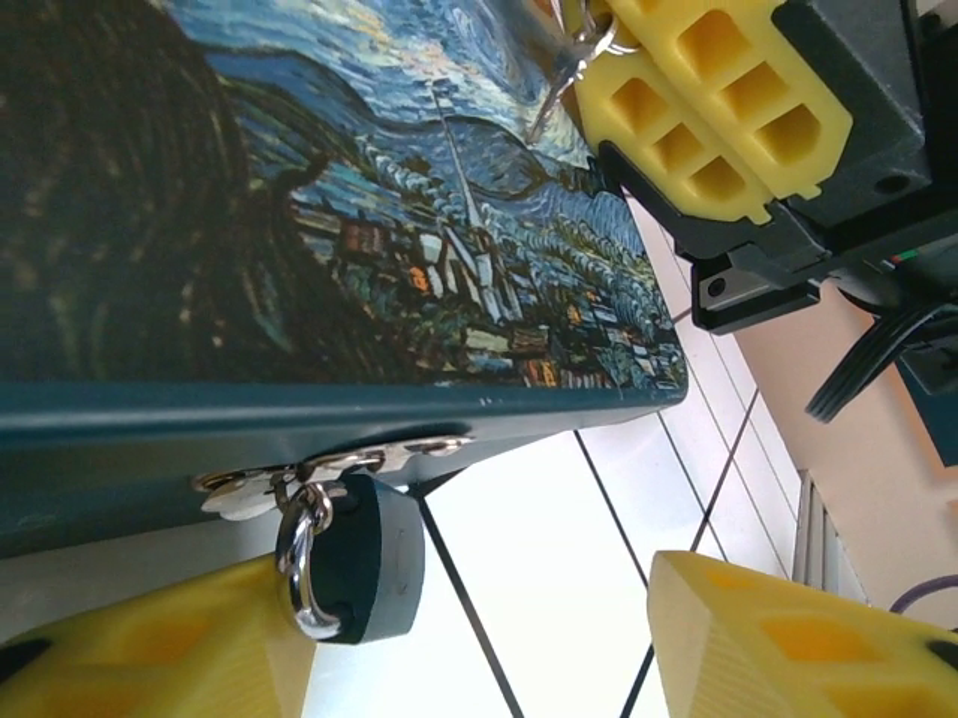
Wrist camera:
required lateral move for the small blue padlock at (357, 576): left
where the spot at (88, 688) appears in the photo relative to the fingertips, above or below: below
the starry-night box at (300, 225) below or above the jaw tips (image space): above
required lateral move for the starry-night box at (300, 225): left
